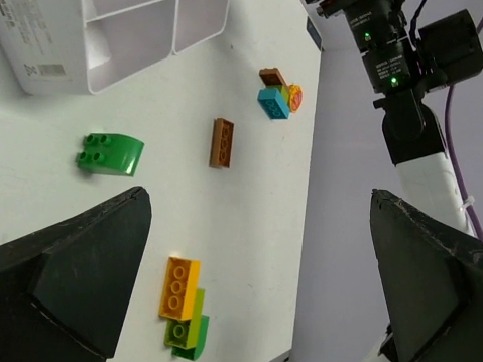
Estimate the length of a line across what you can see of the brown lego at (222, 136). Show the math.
Real size ≈ 6.7 cm
Opposite edges: (219, 168), (224, 119)
Size in the image = √((224 − 219)² + (168 − 119)²) = 49 px
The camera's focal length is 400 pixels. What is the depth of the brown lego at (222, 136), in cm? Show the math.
Distance from the camera = focal length × real size / size in the image = 400 × 6.7 / 49 = 54.7 cm
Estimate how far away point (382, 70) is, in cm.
44.0
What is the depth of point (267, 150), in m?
0.68
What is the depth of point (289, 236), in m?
0.79
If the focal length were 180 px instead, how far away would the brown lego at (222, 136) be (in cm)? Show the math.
Distance from the camera = focal length × real size / size in the image = 180 × 6.7 / 49 = 24.6 cm
